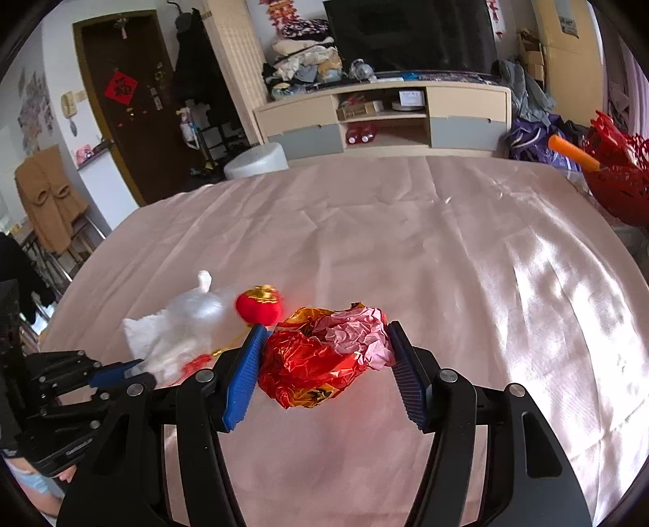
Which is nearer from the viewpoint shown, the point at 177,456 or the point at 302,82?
the point at 177,456

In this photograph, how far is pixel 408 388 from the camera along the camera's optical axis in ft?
0.266

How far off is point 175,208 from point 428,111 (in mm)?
1228

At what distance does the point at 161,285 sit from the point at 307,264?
19.5cm

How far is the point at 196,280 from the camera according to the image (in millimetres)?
258

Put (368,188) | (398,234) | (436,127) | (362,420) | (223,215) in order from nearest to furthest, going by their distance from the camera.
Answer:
(362,420) < (398,234) < (368,188) < (223,215) < (436,127)

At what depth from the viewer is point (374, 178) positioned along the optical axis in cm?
33.2

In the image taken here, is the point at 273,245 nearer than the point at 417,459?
No

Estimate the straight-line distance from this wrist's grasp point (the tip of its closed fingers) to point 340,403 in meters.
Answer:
0.048

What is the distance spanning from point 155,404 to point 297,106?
4.881 ft

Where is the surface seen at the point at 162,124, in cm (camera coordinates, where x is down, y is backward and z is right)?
(-132.1, -167.9, -150.1)

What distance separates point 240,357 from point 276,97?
1.666 metres

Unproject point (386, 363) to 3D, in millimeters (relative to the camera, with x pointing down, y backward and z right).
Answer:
(40, -96, 26)

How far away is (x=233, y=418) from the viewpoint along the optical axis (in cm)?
6.5

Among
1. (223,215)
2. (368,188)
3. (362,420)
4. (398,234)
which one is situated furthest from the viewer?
(223,215)

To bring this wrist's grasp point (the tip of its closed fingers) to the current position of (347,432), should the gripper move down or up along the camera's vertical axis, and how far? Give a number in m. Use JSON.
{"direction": "down", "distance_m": 0.059}

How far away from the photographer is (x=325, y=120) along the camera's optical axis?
1.227 metres

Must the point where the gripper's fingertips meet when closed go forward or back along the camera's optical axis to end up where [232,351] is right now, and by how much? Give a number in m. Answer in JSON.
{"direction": "back", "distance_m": 0.039}

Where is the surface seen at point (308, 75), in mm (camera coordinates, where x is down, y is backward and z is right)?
(-1192, -1222, -93)

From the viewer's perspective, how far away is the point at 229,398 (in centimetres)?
6.8

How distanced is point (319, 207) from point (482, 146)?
1.271m

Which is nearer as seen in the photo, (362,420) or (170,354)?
(362,420)

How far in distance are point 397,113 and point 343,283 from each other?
4.368ft

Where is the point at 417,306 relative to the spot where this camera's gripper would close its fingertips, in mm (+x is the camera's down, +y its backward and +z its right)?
(-7, -44, 67)

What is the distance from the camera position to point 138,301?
25.8 cm

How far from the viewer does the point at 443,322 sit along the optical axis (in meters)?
0.158

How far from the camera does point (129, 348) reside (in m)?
0.202
